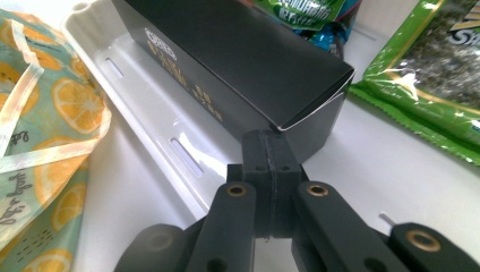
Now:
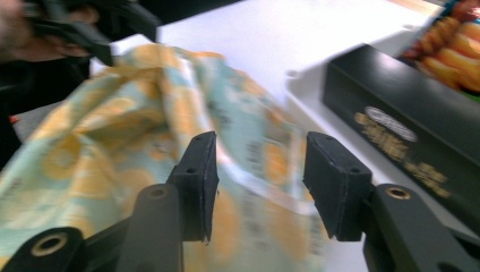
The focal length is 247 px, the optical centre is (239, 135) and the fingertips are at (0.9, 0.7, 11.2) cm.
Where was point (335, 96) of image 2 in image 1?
[130, 28]
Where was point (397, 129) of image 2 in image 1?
[165, 48]
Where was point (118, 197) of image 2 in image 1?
out of view
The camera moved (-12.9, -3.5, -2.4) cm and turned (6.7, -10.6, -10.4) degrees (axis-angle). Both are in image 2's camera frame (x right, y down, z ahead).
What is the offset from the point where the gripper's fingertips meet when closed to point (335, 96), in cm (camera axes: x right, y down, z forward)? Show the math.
Same point in image 1: (130, 28)
Lens distortion: small
Without the rotation = (130, 28) rotated by (-6.7, 10.6, 10.4) degrees = (200, 53)
Shift in x = 200 - 335 = -135 px
Pixels from centre = 200 - 239 = -39 px
Depth = (focal length * move right - pixels from centre * move ahead) / shift = (247 * (-12.9) - (-39) * (-2.4)) / (-135) = (-3186.3 - 93.6) / (-135) = -3279.9 / (-135) = 24.3 cm
Right of the camera = (x - centre x) * depth / focal length = (335 - 239) * 24.3 / 247 = 9.4 cm
Down from the camera = (y - centre y) * depth / focal length = (96 - 135) * 24.3 / 247 = -3.8 cm
From the fingertips = (right, down, depth) - fingertips = (9.4, -3.8, 24.3) - (0.9, 0.7, 11.2) = (8.5, -4.5, 13.1) cm
Is that point where the fingertips would close? no
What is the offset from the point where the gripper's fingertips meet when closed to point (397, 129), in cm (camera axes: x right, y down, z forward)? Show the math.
Same point in image 1: (165, 48)
Lens distortion: small
Without the rotation = (165, 48) rotated by (-6.7, 10.6, 10.4) degrees = (227, 74)
Shift in x = 227 - 397 = -170 px
Pixels from centre = 227 - 239 = -12 px
Depth = (focal length * move right - pixels from centre * move ahead) / shift = (247 * (-12.9) - (-12) * (-2.4)) / (-170) = (-3186.3 - 28.8) / (-170) = -3215.1 / (-170) = 18.9 cm
Right of the camera = (x - centre x) * depth / focal length = (397 - 239) * 18.9 / 247 = 12.1 cm
Down from the camera = (y - centre y) * depth / focal length = (129 - 135) * 18.9 / 247 = -0.5 cm
From the fingertips = (right, down, depth) - fingertips = (12.1, -0.5, 18.9) - (0.9, 0.7, 11.2) = (11.2, -1.2, 7.7) cm
Is that point where the fingertips would close? no
